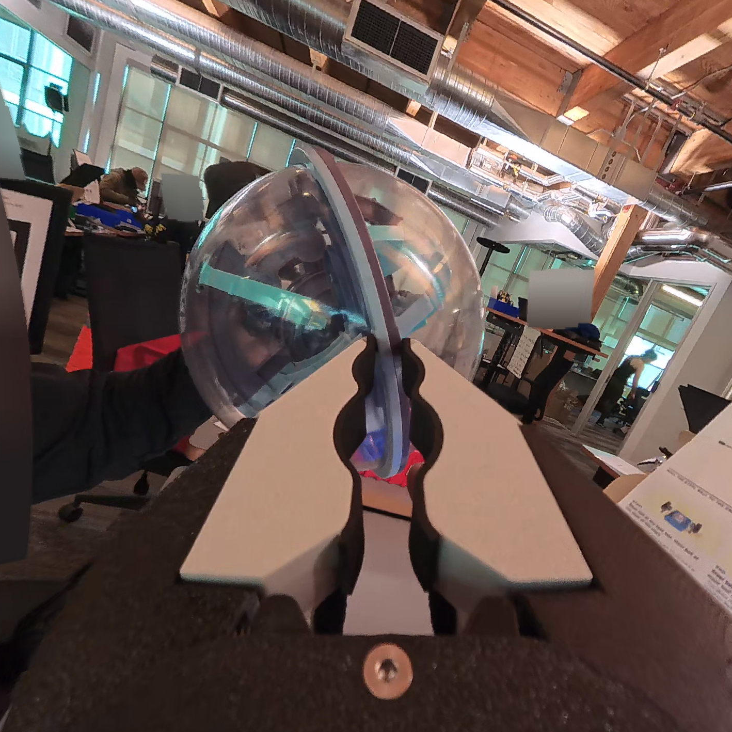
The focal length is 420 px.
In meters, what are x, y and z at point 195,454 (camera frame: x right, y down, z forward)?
(-0.343, 0.184, 0.861)

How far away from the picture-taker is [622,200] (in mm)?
3884

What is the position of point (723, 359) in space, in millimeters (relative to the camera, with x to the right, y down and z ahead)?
(4066, -48, 4479)

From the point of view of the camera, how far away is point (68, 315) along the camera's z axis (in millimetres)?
3532

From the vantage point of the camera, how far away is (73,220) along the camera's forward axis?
3.621 meters

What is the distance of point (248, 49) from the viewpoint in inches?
201.33

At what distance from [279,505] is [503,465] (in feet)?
0.144

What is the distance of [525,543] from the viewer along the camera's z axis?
66 millimetres

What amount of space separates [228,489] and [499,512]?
0.164 ft

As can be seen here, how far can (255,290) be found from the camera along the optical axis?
0.550 ft

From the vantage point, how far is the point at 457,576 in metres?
0.068

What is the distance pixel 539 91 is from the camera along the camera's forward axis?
12.866 feet

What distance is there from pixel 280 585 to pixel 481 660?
0.102ft

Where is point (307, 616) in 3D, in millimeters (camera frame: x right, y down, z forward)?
(-11, 48, 78)

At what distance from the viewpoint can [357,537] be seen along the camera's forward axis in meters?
0.073
